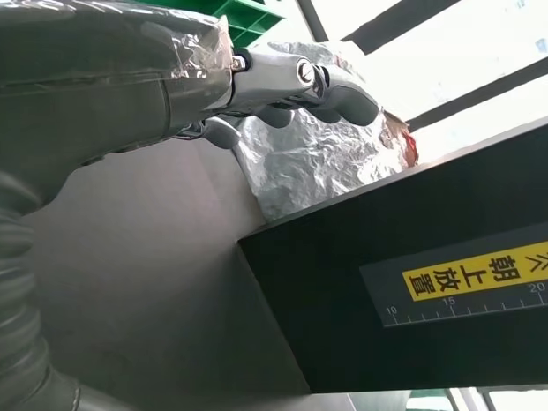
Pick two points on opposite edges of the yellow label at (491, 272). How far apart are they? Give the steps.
Actual size ≈ 2.1 cm
Edges: (488, 254), (495, 287)
Apparent size = √((495 - 488)² + (287 - 254)²) = 34 px
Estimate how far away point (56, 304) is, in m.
0.193
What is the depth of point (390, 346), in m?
0.272
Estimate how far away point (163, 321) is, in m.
0.238
